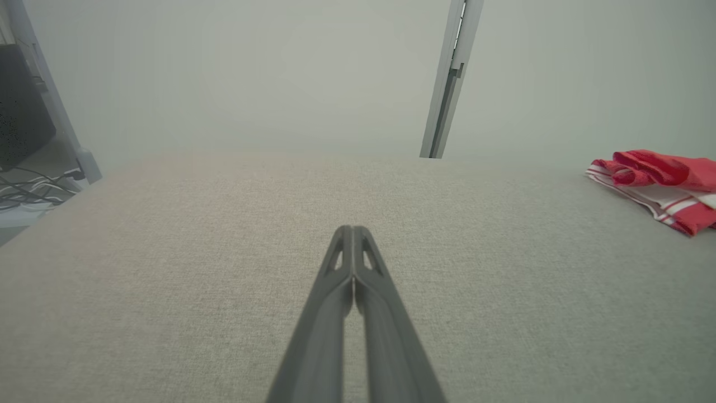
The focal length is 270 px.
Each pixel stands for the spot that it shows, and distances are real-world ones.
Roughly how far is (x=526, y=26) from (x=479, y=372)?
76.5 centimetres

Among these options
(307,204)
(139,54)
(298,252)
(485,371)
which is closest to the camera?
(485,371)

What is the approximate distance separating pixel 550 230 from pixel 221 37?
724 mm

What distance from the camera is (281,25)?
593 millimetres

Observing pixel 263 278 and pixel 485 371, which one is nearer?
pixel 485 371

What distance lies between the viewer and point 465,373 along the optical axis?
17.7 cm

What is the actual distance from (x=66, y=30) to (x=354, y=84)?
64.9 centimetres

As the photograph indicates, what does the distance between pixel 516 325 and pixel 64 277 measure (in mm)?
363

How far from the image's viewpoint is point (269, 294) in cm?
21.2

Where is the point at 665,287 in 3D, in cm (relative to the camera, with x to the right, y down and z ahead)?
(29.2, 7.1, 24.7)

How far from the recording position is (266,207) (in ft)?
1.000

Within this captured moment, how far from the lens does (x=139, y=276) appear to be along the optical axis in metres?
0.218

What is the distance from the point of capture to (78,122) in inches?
26.03

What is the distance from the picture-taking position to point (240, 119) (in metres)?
0.694

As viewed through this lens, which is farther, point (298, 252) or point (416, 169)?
point (416, 169)

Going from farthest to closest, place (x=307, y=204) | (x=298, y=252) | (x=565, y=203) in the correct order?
1. (x=565, y=203)
2. (x=307, y=204)
3. (x=298, y=252)

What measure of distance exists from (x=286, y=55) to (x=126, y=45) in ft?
1.169

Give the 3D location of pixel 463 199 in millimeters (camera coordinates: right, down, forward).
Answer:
(131, -17, 348)

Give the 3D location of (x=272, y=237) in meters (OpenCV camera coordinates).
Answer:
(-0.084, 0.023, 0.264)

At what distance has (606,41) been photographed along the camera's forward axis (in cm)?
64.2

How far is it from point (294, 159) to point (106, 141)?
627mm

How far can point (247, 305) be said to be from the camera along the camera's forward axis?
0.665 ft

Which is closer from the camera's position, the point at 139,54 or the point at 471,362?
the point at 471,362
